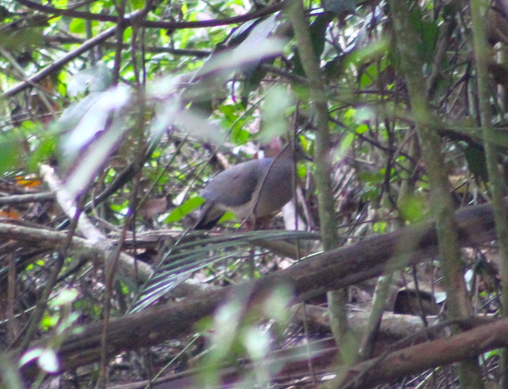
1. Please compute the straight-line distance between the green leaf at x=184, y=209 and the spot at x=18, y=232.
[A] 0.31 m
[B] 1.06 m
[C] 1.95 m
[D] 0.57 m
A
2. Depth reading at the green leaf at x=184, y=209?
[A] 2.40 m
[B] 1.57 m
B
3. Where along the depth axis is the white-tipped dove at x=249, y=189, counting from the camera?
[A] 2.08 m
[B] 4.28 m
A
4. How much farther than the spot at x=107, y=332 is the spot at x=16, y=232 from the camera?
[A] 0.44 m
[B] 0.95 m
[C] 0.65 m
A
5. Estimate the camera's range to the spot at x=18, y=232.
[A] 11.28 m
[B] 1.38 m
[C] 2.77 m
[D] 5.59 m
B
